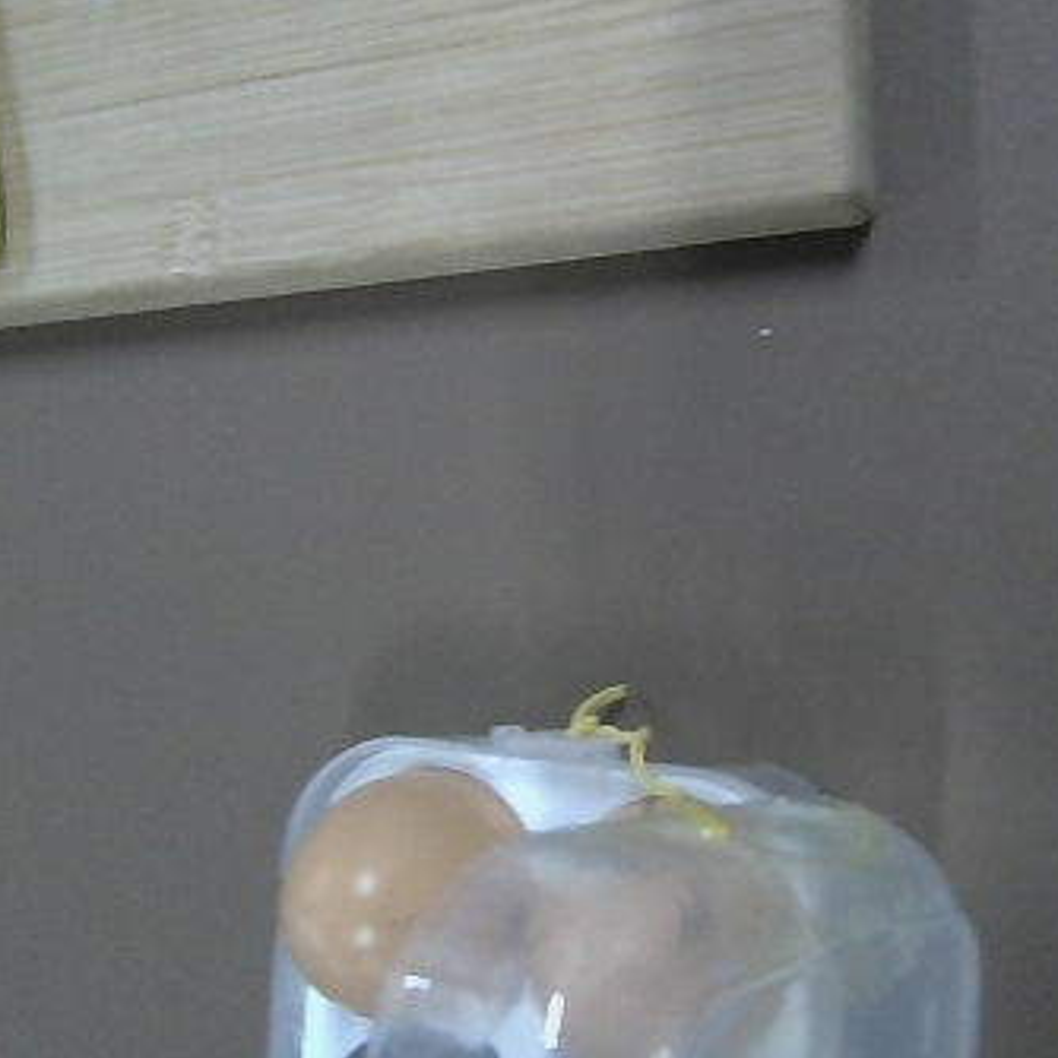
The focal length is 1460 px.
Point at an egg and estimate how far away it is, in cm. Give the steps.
Position in the image: (384, 853)
Endpoints: (302, 969), (459, 774)
Size in pixels = sqrt((459 - 302)**2 + (969 - 774)**2) = 250 px
Real size ~ 4.0 cm
Distance from the camera = focal length * real size / size in pixels = 1460 * 4.0 / 250 = 23.4 cm
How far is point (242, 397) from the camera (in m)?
0.32
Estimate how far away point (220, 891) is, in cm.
31.7
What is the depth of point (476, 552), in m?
0.30
